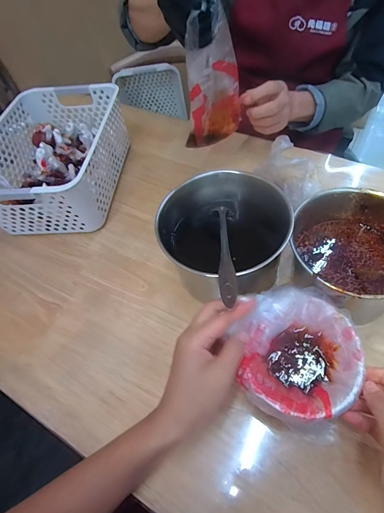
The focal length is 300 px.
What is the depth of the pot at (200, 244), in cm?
42.8
